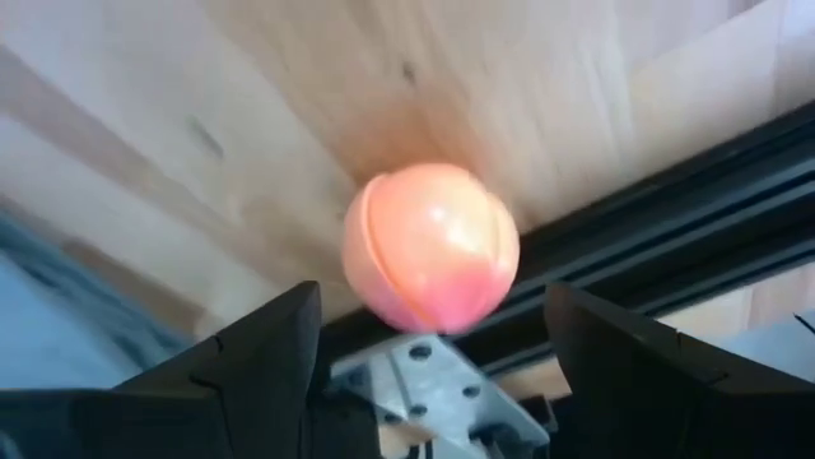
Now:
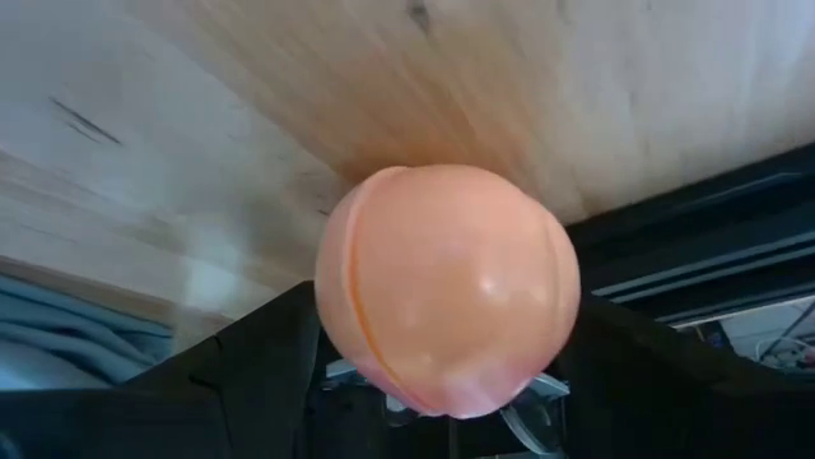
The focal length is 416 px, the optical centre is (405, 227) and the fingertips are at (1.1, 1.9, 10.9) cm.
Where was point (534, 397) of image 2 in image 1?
[518, 440]
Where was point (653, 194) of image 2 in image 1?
[573, 209]
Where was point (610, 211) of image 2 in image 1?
[546, 224]
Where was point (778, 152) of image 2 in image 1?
[649, 173]
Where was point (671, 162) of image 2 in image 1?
[577, 179]
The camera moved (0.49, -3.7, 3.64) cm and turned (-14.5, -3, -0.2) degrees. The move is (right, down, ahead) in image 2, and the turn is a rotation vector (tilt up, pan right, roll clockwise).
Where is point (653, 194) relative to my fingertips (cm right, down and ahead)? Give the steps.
Same point in image 1: (573, 209)
Lens distortion: small
Without the rotation = (573, 209) rotated by (14.5, 3, 0.2) degrees = (608, 99)
Disparity in y = 99 - 194 = -95 px
Pixels from centre = 99 - 227 = -128 px
Depth = (focal length * move down - pixels from centre * move ahead) / disparity = (416 * (-3.7) - (-128) * 3.64) / (-95) = (-1539.2 - (-465.92)) / (-95) = -1073.28 / (-95) = 11.3 cm
Right of the camera = (x - centre x) * depth / focal length = (653 - 405) * 11.3 / 416 = 6.7 cm
Down from the camera = (y - centre y) * depth / focal length = (194 - 227) * 11.3 / 416 = -0.9 cm
From the fingertips = (right, down, depth) - fingertips = (6.7, -0.9, 11.3) - (1.1, 1.9, 10.9) = (5.6, -2.8, 0.4) cm
Would the fingertips close on that exact spot? no
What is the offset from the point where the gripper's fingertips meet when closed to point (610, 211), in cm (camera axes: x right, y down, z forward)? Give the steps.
Same point in image 1: (546, 224)
Lens distortion: small
Without the rotation = (546, 224) rotated by (14.5, 3, 0.2) degrees = (577, 116)
Disparity in y = 116 - 211 = -95 px
Pixels from centre = 116 - 227 = -111 px
Depth = (focal length * move down - pixels from centre * move ahead) / disparity = (416 * (-3.7) - (-111) * 3.64) / (-95) = (-1539.2 - (-404.04)) / (-95) = -1135.16 / (-95) = 11.9 cm
Right of the camera = (x - centre x) * depth / focal length = (610 - 405) * 11.9 / 416 = 5.9 cm
Down from the camera = (y - centre y) * depth / focal length = (211 - 227) * 11.9 / 416 = -0.5 cm
From the fingertips = (right, down, depth) - fingertips = (5.9, -0.5, 11.9) - (1.1, 1.9, 10.9) = (4.8, -2.4, 1.0) cm
Would the fingertips close on that exact spot? no
